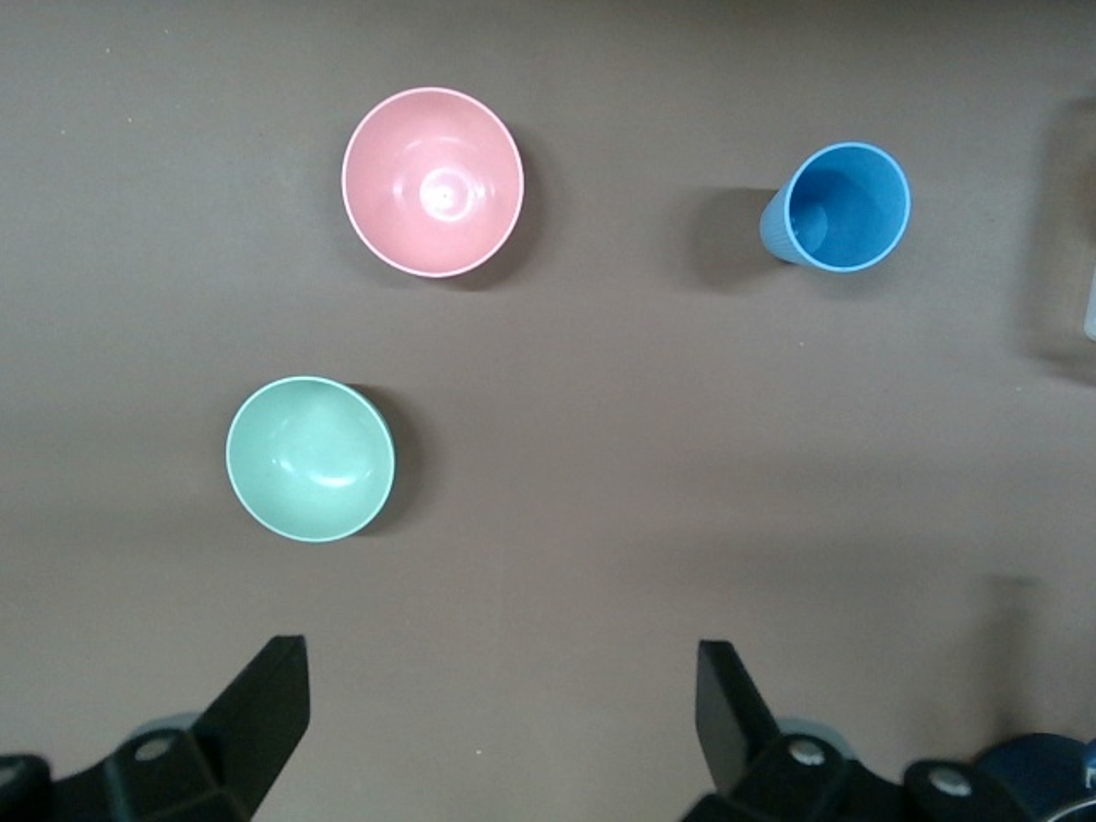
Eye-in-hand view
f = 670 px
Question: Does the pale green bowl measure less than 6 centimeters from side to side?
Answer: nope

